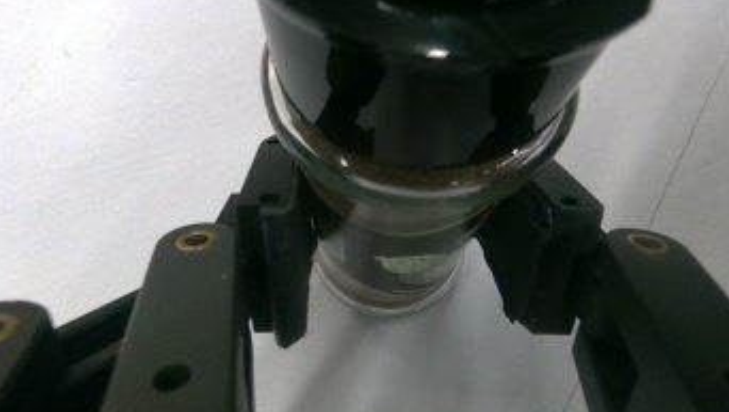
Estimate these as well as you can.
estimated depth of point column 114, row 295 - 5.1 inches
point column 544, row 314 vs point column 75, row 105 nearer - point column 544, row 314
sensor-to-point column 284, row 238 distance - 2.6 inches
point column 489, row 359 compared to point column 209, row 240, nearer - point column 209, row 240
